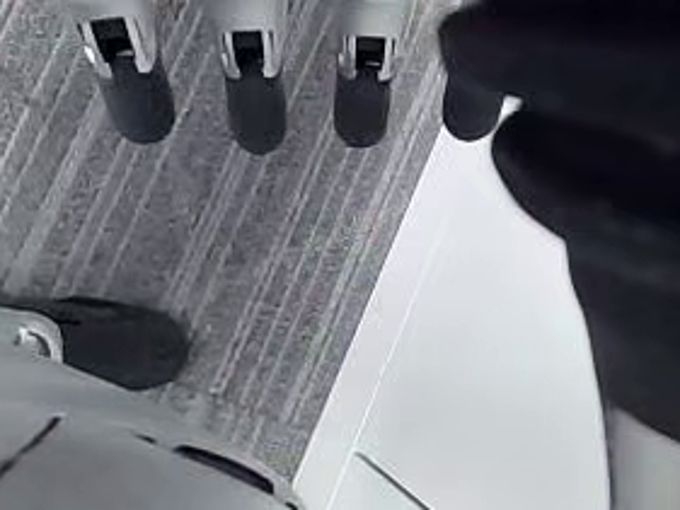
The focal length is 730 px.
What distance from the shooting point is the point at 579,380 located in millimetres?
404

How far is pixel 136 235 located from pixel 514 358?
27.8 cm

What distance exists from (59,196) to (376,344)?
0.819ft

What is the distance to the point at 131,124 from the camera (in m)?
0.200

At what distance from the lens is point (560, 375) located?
0.414 m

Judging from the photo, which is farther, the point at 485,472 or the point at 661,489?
the point at 485,472

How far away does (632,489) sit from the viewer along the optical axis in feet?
0.224

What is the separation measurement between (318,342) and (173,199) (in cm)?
15.5

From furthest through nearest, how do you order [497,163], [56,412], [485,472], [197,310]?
[197,310]
[485,472]
[56,412]
[497,163]

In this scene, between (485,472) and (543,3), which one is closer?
(543,3)

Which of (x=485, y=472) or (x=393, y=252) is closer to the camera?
(x=485, y=472)

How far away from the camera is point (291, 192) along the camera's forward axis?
0.557 m

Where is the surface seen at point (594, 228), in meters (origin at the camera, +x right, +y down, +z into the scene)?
(0.021, -0.002, 0.060)

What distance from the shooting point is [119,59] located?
0.163 m

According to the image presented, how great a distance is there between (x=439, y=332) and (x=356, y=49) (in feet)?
1.184

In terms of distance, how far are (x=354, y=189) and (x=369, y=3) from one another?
419 mm

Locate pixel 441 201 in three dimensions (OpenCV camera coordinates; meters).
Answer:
(0.079, -0.041, 0.553)

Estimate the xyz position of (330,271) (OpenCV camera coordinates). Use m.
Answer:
(-0.005, 0.012, 0.574)

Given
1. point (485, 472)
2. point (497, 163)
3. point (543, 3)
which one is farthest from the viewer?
point (485, 472)

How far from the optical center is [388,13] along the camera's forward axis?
15.1 cm

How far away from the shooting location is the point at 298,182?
0.558m

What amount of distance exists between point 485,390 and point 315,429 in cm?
17.8

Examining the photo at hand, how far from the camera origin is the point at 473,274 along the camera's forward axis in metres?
0.502
